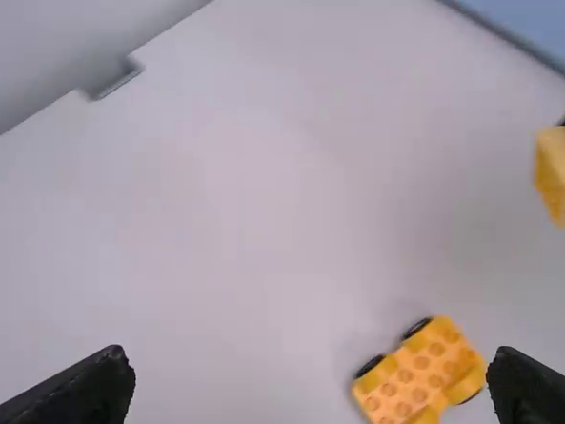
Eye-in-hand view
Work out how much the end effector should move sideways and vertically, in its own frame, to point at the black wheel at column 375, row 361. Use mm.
52 millimetres right, 139 millimetres down

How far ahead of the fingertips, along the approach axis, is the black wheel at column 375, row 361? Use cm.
13.9 centimetres

